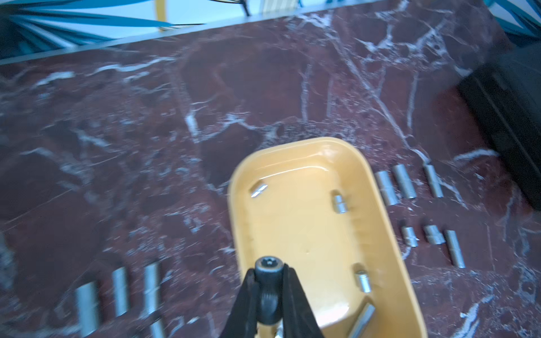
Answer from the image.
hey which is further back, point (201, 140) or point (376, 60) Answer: point (376, 60)
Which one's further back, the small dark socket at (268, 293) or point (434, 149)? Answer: point (434, 149)
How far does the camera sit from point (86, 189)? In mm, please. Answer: about 252 mm
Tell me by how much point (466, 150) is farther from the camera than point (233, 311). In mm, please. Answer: about 250 mm
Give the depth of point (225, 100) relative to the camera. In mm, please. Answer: about 301 mm
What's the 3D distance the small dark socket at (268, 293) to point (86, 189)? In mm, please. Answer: about 298 mm
